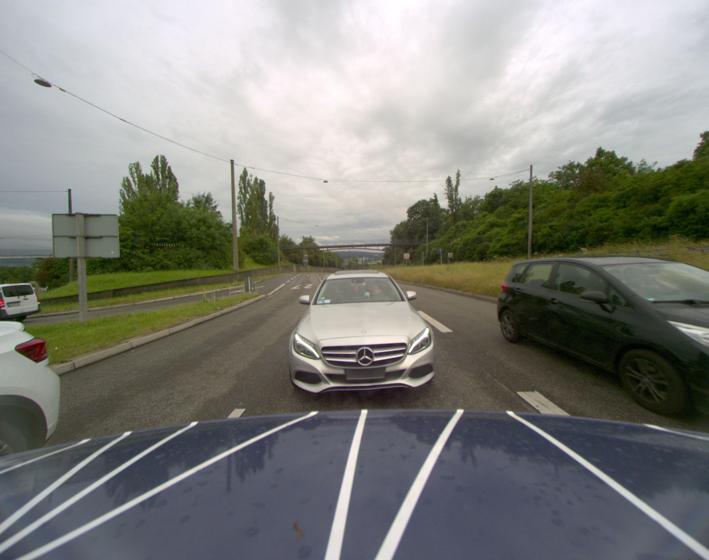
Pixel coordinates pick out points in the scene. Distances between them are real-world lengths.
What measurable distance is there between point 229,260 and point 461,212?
57.9 metres

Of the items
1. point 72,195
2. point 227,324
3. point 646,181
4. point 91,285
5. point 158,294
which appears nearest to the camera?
point 227,324

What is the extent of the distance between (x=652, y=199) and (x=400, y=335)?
32992 millimetres

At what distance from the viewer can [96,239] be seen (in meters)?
10.0

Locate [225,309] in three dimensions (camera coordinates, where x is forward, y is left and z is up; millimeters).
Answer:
(11067, 4894, -1107)

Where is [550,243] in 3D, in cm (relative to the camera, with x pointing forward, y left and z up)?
(2889, -2072, 382)

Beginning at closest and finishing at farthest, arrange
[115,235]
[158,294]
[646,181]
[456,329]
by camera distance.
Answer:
[456,329] → [115,235] → [158,294] → [646,181]

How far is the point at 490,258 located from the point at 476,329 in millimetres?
39434

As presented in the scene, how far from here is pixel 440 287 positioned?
16740 mm

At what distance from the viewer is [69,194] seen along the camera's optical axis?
2999 centimetres

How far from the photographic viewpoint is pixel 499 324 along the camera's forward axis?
552 cm

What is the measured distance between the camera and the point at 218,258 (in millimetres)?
31232

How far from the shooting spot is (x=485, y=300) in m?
11.1

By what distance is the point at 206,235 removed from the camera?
97.9ft

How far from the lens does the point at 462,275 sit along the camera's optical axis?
15918 mm

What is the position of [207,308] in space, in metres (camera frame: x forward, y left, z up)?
(11.55, 5.81, -1.12)

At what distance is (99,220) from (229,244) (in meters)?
24.0

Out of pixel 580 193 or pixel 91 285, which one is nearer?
pixel 91 285

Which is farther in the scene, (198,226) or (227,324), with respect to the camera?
(198,226)

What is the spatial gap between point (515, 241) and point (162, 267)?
40405mm

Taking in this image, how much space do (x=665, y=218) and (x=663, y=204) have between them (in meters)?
1.96

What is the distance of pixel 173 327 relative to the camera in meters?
8.01
